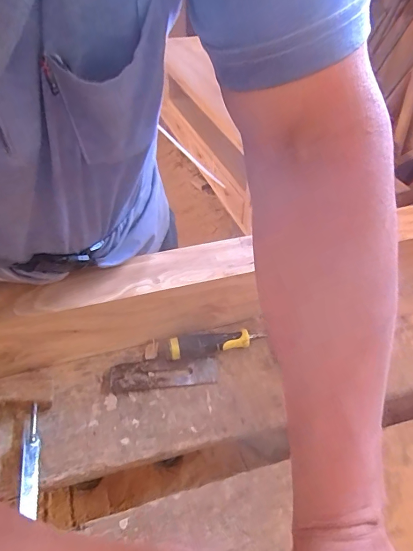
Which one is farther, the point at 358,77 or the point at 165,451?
the point at 165,451

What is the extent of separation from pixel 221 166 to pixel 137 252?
1445 mm

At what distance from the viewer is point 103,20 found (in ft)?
0.660

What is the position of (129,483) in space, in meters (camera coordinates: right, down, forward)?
(-0.218, 0.591, 1.063)

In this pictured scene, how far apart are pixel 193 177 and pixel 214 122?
0.455 meters

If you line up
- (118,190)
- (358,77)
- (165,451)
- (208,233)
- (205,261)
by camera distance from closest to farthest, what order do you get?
(358,77), (118,190), (165,451), (205,261), (208,233)

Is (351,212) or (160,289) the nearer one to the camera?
(351,212)

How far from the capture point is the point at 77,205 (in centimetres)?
32.9

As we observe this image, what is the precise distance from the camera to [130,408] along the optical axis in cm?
52.1

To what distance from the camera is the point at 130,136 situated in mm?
272

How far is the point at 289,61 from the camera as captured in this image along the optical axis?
0.187 m

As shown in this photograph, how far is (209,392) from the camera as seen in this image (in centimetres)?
53.7

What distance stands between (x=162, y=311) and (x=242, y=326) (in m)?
0.157

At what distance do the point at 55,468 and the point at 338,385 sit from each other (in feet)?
1.324

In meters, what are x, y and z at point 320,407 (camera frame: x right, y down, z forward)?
(0.066, 0.077, 0.217)

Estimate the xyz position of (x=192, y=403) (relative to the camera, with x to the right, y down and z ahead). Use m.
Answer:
(-0.020, 0.180, 0.527)

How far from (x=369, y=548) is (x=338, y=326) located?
0.122 meters

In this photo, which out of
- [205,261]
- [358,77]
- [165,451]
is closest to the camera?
[358,77]

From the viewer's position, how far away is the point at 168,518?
1.408ft

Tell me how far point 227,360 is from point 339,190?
1.353ft

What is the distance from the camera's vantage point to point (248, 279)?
54.9 centimetres

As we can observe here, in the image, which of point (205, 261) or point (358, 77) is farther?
point (205, 261)

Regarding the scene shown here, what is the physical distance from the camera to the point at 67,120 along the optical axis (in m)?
0.245
